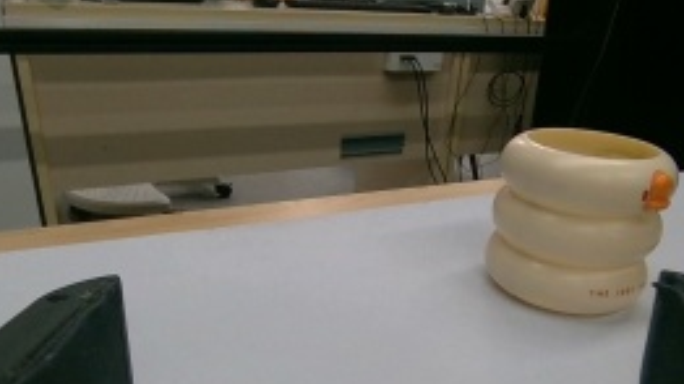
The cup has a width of 10 centimeters.
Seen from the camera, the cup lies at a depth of 33 centimeters.
